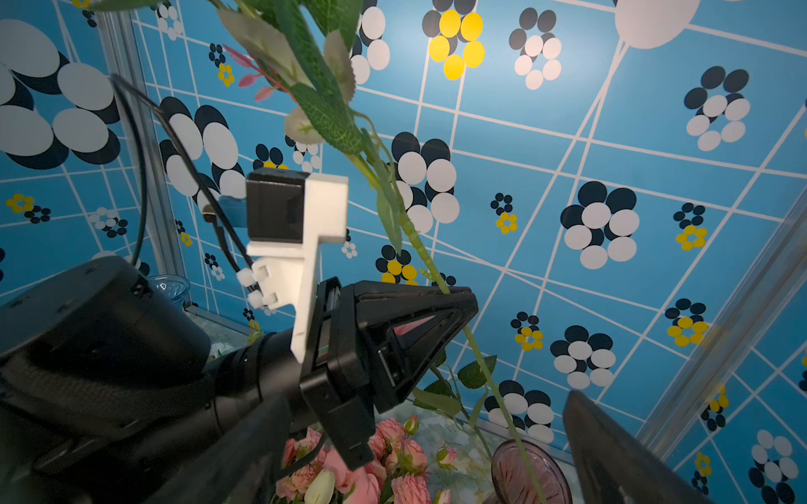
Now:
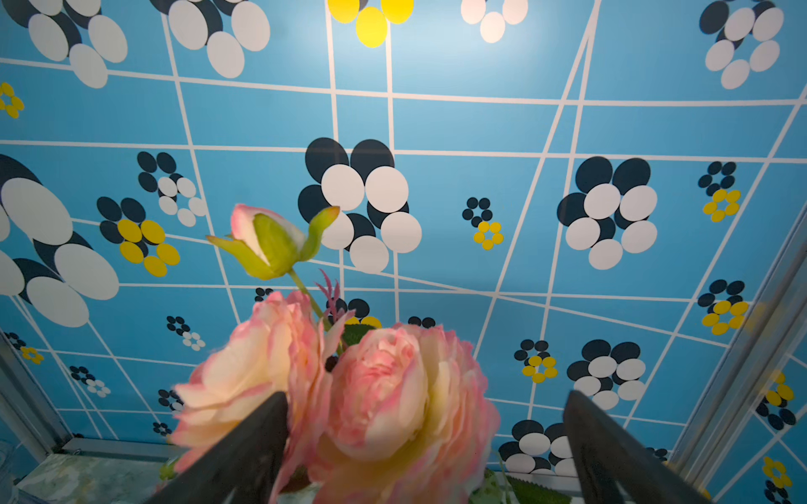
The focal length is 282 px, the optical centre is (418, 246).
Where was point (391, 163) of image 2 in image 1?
[448, 157]
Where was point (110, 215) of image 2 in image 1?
[261, 156]
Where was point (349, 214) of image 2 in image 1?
[412, 187]
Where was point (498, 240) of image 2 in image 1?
[513, 228]
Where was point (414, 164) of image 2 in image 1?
[463, 161]
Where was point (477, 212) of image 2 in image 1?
[501, 204]
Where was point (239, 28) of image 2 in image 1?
[371, 55]
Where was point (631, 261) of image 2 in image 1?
[614, 267]
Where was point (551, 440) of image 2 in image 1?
[529, 404]
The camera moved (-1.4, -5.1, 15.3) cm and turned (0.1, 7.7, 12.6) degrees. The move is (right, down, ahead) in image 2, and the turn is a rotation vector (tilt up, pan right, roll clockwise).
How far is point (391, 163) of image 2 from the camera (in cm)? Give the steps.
Same point in image 1: (448, 157)
Lens distortion: small
Without the rotation = (448, 157) rotated by (-0.1, -7.7, -12.6) degrees = (390, 157)
Disparity in y = 157 - 163 = -6 px, too small to triangulate
Estimated depth ≈ 34.1 cm
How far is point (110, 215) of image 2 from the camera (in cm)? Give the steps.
Same point in image 1: (261, 156)
Lens distortion: small
Without the rotation = (261, 156) rotated by (-0.1, -7.7, -12.6) degrees = (189, 192)
Disparity in x = 189 - 110 = 79 px
Pixels from centre = 189 - 418 = -229 px
Depth = (focal length · move right - pixels from centre · move ahead) / disparity = (282 · (-1.4) - (-229) · 15.3) / 79 = (-394.8 - (-3503.7)) / 79 = 3108.9 / 79 = 39.4 cm
